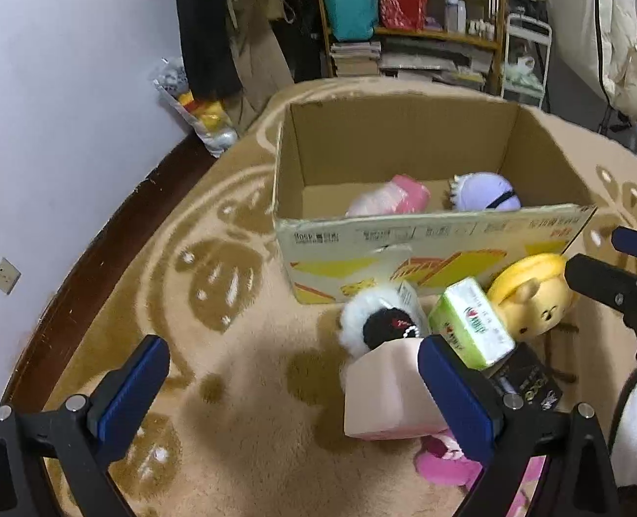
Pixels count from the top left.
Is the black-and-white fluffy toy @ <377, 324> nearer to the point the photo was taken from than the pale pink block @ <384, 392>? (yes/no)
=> no
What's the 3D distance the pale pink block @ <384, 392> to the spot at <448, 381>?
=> 7.0cm
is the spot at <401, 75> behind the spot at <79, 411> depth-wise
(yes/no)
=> yes
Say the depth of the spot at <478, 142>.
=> 27.6cm
